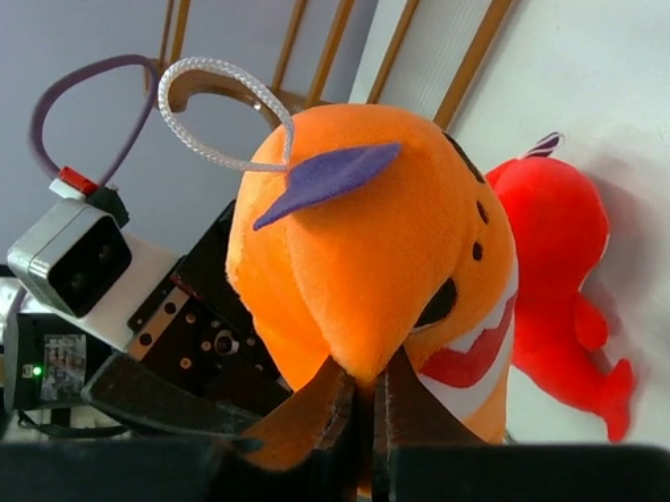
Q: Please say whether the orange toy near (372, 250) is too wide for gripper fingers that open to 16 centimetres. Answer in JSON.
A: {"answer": false}
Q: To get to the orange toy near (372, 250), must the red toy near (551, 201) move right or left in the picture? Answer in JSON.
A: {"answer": "left"}
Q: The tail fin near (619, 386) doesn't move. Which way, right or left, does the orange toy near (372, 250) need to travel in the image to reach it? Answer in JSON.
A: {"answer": "right"}
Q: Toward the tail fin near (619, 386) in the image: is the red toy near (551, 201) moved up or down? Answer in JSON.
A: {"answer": "down"}
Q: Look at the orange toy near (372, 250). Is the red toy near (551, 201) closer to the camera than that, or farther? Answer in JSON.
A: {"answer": "farther"}
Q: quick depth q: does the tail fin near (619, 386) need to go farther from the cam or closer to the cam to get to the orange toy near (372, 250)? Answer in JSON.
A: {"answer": "closer"}
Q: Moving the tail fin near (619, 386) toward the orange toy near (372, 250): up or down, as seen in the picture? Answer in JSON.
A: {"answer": "up"}
